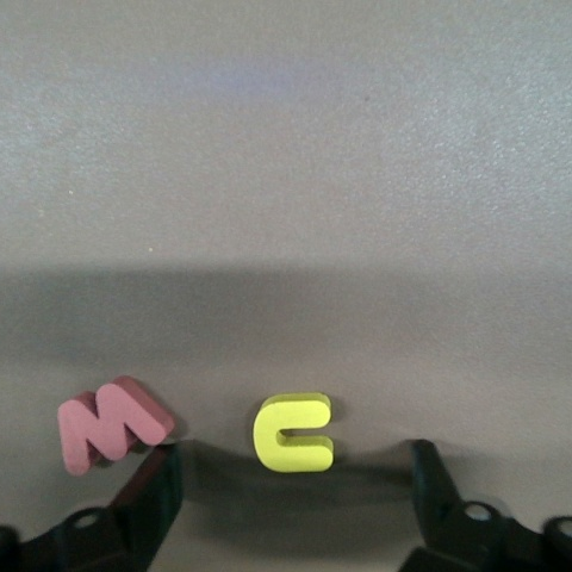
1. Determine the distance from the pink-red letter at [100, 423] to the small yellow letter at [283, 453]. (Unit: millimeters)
Around 60 millimeters.
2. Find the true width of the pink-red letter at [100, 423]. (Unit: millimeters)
Around 23 millimeters.
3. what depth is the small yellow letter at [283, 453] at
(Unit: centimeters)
Around 14.2 centimeters.
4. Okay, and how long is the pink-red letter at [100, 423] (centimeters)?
Around 3.4 centimeters.
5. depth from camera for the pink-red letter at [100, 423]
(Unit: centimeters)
Around 14.7 centimeters.
